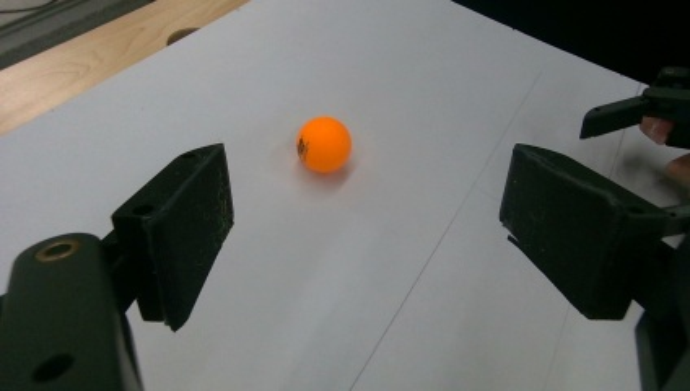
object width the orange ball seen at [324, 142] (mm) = 37
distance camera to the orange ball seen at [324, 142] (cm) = 24.0
